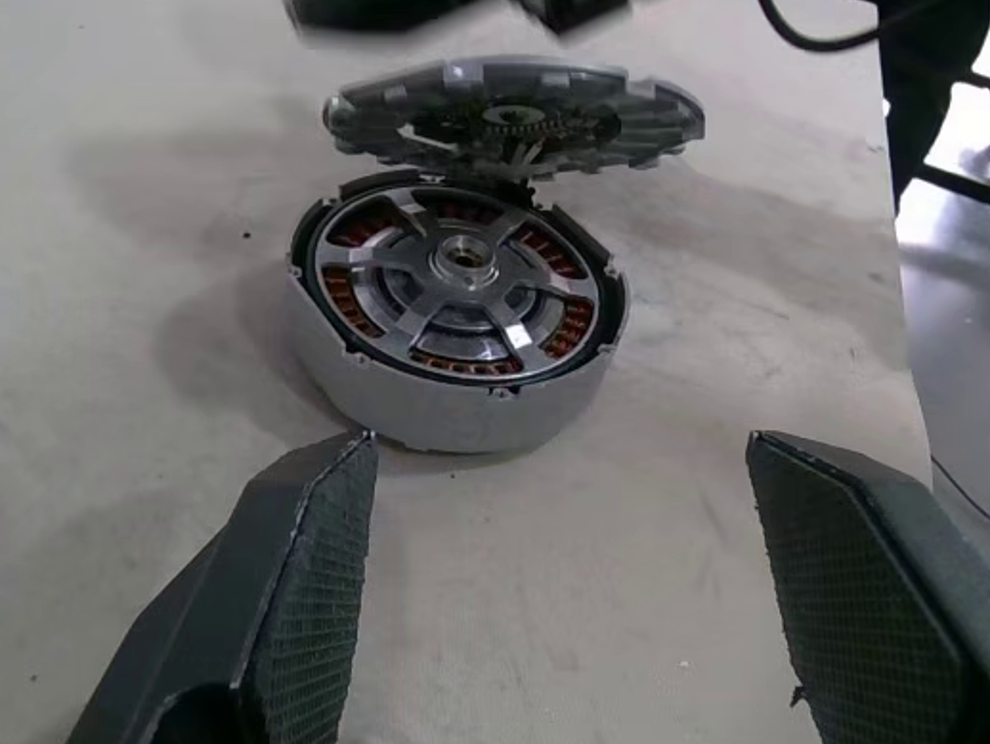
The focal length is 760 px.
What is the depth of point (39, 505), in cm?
14.8
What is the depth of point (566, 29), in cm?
22.8
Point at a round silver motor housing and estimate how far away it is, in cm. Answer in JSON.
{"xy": [463, 310], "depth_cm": 18.2}
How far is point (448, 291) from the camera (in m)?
0.182
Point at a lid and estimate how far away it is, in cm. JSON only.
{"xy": [505, 117], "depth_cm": 17.9}
